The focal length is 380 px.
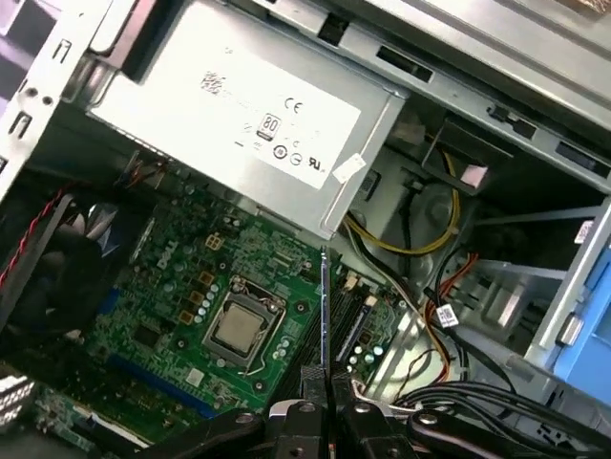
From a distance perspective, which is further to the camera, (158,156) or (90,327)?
(90,327)

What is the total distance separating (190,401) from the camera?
1.022ft

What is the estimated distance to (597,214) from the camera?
176 mm

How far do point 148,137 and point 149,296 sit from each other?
0.18 meters

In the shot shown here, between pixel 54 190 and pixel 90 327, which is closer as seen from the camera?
pixel 54 190

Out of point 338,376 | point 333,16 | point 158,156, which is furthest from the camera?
point 158,156

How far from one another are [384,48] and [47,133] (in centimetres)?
15.8

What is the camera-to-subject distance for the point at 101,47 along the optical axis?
16.9 centimetres

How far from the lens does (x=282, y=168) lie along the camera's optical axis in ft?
0.59

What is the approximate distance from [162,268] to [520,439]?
0.28 m

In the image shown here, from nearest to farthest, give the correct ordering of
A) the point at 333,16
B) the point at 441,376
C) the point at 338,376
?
the point at 338,376 < the point at 333,16 < the point at 441,376

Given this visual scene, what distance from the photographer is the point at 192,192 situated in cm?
32.1

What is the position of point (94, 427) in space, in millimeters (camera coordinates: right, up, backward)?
(-176, -163, -315)

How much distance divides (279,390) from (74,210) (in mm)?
211

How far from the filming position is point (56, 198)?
18.4 cm

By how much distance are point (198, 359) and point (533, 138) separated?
28.6 centimetres

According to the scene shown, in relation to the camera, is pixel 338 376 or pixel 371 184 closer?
pixel 338 376

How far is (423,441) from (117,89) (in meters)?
0.19

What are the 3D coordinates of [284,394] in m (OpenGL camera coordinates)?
(-0.016, -0.133, -0.314)

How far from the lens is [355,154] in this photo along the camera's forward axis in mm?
179

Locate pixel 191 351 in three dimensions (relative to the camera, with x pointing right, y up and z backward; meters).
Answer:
(-0.095, -0.099, -0.319)

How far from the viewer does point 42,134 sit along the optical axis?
16.8cm

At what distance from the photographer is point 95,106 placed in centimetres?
18.1
